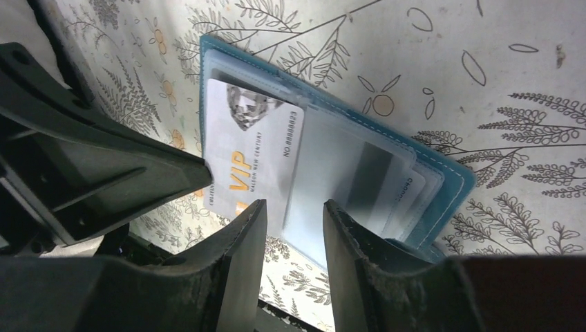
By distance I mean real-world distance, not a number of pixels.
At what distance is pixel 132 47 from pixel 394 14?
0.705 feet

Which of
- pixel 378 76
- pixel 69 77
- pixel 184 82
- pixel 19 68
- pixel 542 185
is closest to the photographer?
pixel 542 185

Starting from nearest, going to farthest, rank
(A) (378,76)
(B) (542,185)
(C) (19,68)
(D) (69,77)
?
(B) (542,185), (A) (378,76), (C) (19,68), (D) (69,77)

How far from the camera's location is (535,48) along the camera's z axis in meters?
0.087

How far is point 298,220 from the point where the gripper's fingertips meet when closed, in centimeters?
2.3

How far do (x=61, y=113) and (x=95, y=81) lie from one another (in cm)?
20.6

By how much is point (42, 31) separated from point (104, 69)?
0.108 m

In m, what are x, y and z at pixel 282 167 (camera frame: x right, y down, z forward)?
(-0.007, -0.001, 0.157)

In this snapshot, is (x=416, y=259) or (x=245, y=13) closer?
(x=416, y=259)

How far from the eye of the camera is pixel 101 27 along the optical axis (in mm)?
257

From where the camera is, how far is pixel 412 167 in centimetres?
11.9

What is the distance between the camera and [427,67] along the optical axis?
10.7 cm

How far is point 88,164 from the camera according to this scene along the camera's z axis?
156mm

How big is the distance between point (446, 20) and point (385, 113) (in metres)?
0.039

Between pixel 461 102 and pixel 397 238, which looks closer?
pixel 461 102

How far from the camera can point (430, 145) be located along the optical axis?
11.8cm

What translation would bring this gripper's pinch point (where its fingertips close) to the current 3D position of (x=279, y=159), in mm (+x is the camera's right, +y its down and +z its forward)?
(-8, -23, 6)

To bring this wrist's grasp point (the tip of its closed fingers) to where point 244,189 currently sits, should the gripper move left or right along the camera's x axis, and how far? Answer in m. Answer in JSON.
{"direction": "left", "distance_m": 0.030}

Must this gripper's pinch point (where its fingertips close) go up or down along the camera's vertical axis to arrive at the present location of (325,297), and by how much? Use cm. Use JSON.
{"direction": "down", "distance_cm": 7.0}

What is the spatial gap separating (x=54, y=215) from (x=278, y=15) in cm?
14.9

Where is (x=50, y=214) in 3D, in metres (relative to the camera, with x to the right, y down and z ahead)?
(-0.124, 0.023, 0.149)

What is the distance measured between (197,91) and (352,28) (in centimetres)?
12.4

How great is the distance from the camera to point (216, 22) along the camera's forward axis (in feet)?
0.543

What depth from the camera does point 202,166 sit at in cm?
17.5

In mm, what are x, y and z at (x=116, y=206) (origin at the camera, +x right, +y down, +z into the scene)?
(-103, 21, 171)

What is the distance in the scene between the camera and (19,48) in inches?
6.03

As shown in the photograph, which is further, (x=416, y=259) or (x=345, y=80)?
(x=345, y=80)
